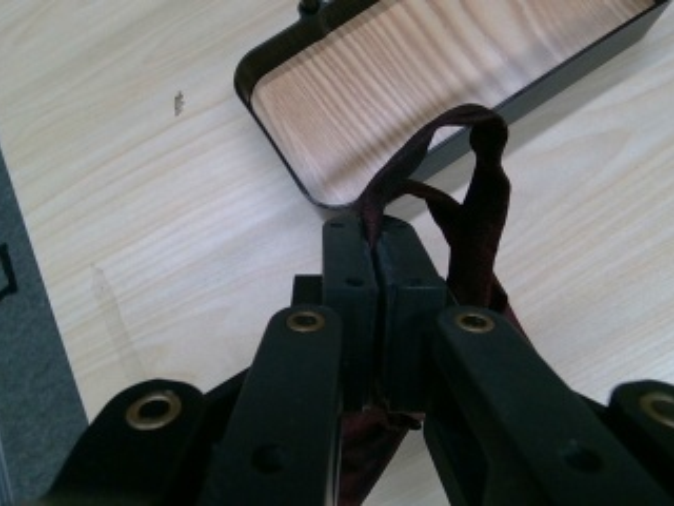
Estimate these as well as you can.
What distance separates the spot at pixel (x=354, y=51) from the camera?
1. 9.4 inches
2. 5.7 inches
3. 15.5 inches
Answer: 1.
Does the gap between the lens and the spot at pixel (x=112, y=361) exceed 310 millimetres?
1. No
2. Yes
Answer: 1.
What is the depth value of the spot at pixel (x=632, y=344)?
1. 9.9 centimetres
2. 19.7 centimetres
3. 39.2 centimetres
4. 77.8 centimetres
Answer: 2.
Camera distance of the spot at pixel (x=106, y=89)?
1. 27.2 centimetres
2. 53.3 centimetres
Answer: 1.
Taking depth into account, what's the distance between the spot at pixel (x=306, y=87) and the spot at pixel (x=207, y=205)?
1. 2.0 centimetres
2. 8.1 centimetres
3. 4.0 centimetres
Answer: 2.
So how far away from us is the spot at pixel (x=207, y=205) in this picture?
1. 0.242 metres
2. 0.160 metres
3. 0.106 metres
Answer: 1.
